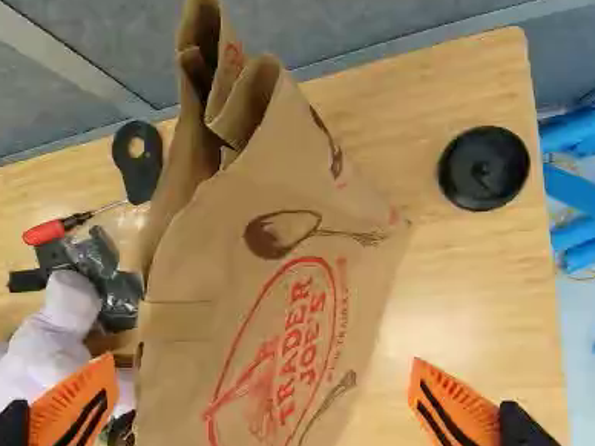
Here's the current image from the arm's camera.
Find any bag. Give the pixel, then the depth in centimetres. column 249, row 350, 24.1 centimetres
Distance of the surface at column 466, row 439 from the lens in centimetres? 12.5
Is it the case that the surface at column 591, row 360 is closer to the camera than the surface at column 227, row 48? No
